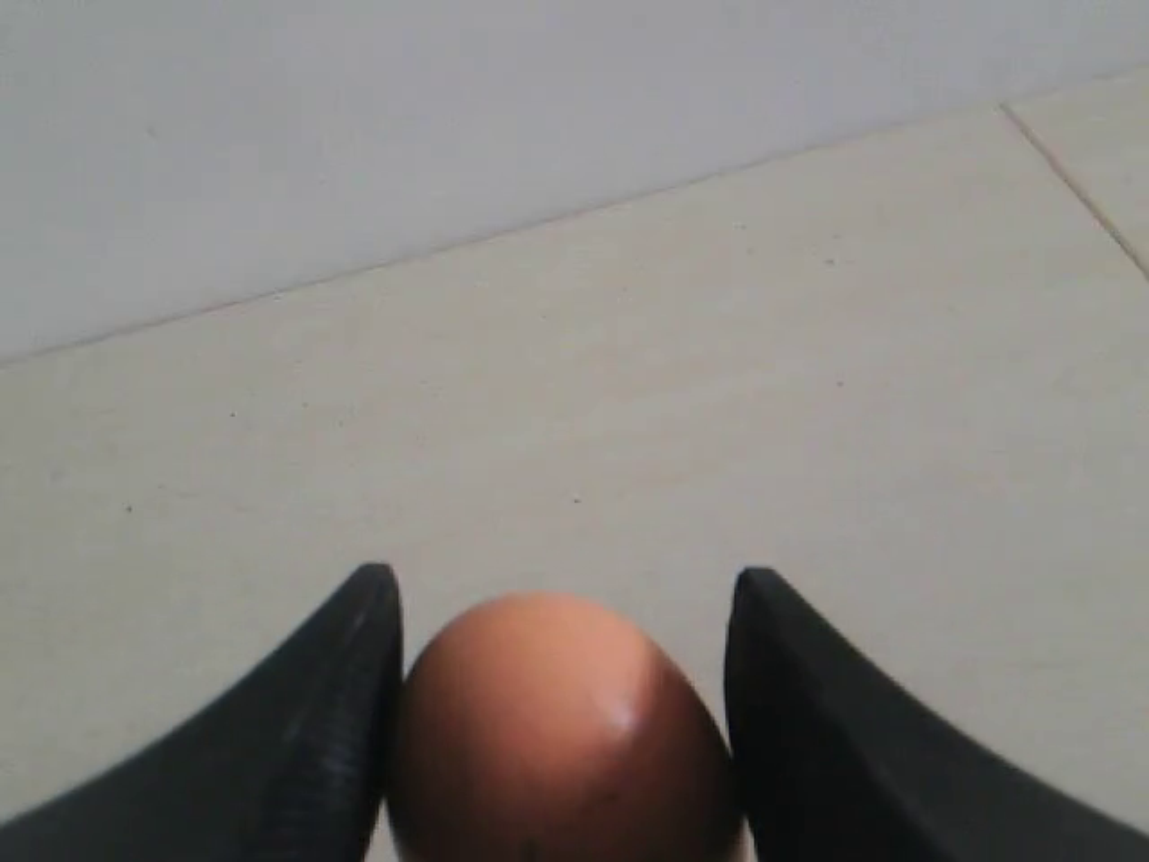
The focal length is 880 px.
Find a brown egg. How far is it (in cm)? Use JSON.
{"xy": [557, 740], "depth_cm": 8.8}
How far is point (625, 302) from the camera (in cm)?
41.2
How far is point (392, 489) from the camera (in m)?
0.365
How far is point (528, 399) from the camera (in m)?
0.384
